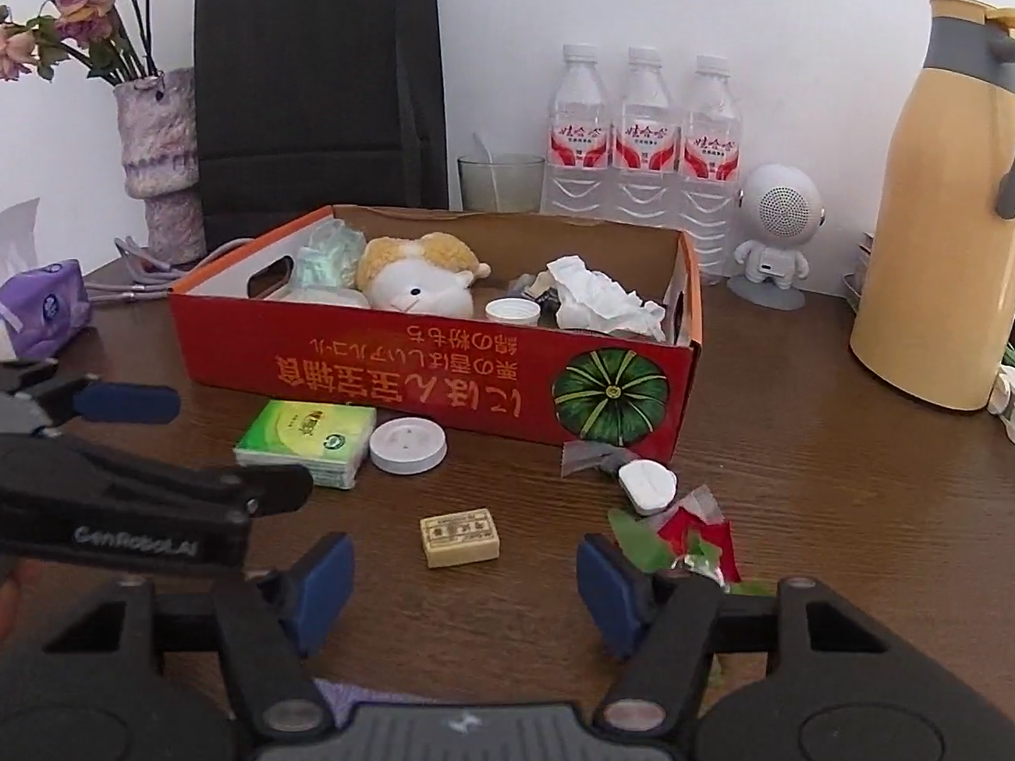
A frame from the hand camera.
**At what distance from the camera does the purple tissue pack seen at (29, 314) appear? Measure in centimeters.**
About 38.2 centimeters.

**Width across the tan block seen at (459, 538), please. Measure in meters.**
About 0.032 meters.

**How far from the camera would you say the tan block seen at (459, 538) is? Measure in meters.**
About 0.240 meters.

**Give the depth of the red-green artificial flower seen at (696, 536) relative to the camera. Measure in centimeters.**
About 19.6 centimeters.

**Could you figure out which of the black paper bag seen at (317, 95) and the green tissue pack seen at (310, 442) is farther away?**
The black paper bag.

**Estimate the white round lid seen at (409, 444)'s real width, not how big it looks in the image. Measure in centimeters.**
About 4.1 centimeters.

